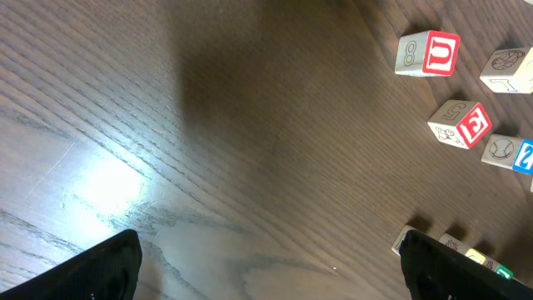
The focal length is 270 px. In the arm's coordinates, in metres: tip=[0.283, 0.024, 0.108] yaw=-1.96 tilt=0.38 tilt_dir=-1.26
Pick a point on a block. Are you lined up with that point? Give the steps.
Block: at (428, 48)
Going straight down, the gripper lands at: (221, 161)
Error right in the image ~ 0.150 m
Error up in the image ~ 0.085 m
Image right, in the arm's axes = (cos(yaw), sin(yaw)) = (cos(-1.96), sin(-1.96)) = (-0.379, -0.925)
Image up, in the arm's axes = (-sin(yaw), cos(yaw)) = (0.925, -0.379)
Move = error right * image right + error up * image up = 0.150 * (-0.379, -0.925) + 0.085 * (0.925, -0.379) = (0.022, -0.171) m
Goal = tip + move = (0.283, 0.024) + (0.022, -0.171) = (0.305, -0.147) m
Distance to move = sqrt(0.022**2 + (-0.171)**2) = 0.172 m
Lined up (within 0.02 m)? 0.172 >= 0.02, so no
